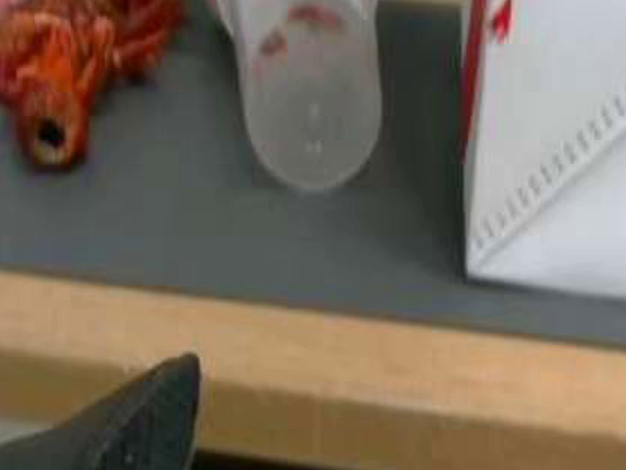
[request] Please report the distance between the lens and the spot at (x=277, y=410). (in m) Round it.
[reply] Approximately 0.22 meters.
[request] Give me the depth of the spot at (x=566, y=73). (in m) Round it.
[reply] Approximately 0.23 meters.
[request] Straight-line distance, the spot at (x=566, y=73) to the spot at (x=372, y=115) (m)? Round it.
[reply] Approximately 0.11 meters.
[request] Judge whether the spot at (x=51, y=344) lies more than 0.14 meters away from the camera. Return a boolean.
[reply] True
[request] dist the spot at (x=277, y=410) to the spot at (x=8, y=348) (m)? Round it.
[reply] Approximately 0.09 meters.
[request] Pick the farther one: the spot at (x=619, y=151) or the spot at (x=35, y=259).
[reply] The spot at (x=35, y=259).
[request] Between the spot at (x=8, y=348) and the spot at (x=372, y=115), which is nearer the lens?
[reply] The spot at (x=8, y=348).
